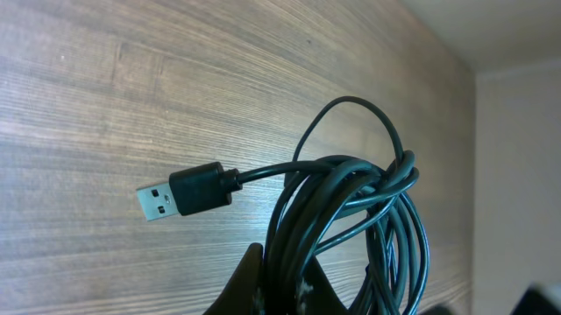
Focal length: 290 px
Need depth of the spot at (223, 66) from the camera.

31.3 centimetres.

which is nearer, the spot at (192, 87) or the spot at (460, 43)

The nearer one is the spot at (192, 87).

I'd like the distance from the camera to the spot at (237, 241).

It's 31.9 centimetres away.

Tell me the distance from the camera to the spot at (193, 16).

Looks like 29.2 centimetres.

Is distance camera to the spot at (287, 23) smaller than 90 centimetres?

yes

What depth would a depth sensor at the camera report for the spot at (188, 87)?

I'd estimate 28.8 centimetres.

What is the true 3D distance from the spot at (193, 16) to the spot at (192, 87)?

Straight line: 7.5 centimetres.

